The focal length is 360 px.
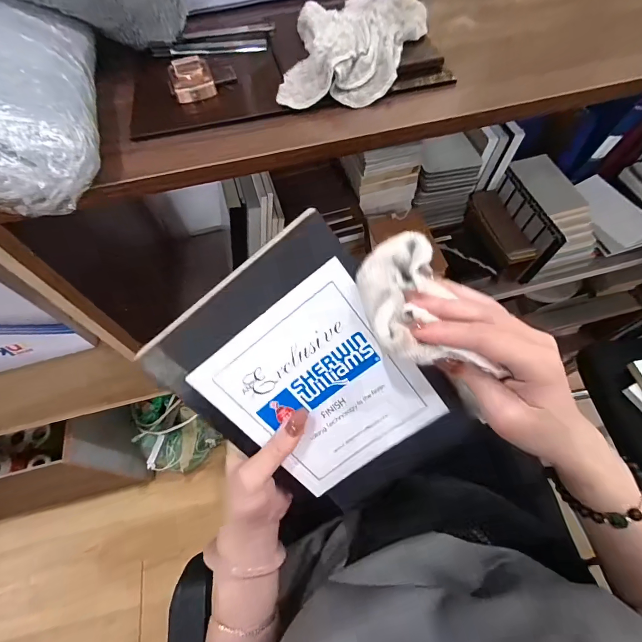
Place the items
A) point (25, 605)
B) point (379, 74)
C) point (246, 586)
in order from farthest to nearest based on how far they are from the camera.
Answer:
1. point (25, 605)
2. point (379, 74)
3. point (246, 586)

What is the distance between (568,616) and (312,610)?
16.8cm

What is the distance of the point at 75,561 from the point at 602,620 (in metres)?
1.374

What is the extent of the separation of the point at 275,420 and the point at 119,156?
0.848 ft

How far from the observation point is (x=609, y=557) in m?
0.293

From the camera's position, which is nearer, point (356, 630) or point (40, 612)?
point (356, 630)

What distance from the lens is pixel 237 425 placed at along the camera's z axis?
26.0cm

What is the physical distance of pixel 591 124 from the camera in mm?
610

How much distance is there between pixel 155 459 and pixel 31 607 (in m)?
0.660

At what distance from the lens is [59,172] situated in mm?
246

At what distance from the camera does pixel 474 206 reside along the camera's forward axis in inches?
25.60

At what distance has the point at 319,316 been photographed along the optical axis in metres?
0.253

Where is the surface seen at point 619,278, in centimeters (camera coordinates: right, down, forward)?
(70.9, -10.1, 85.4)

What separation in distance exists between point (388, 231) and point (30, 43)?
0.456 metres

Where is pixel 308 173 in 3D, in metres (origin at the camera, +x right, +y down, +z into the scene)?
(-0.020, -0.232, 0.566)

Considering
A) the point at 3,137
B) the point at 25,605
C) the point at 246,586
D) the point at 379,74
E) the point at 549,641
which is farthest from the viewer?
the point at 25,605

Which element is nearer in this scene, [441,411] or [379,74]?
[441,411]

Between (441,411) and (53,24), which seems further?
(53,24)

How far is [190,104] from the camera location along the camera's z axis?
33.6 centimetres

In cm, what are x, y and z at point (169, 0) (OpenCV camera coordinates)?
(-14.3, -30.2, 33.9)

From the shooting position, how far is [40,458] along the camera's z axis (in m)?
0.802

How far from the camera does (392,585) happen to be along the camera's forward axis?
28.7 centimetres

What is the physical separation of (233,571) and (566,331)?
1.306 metres
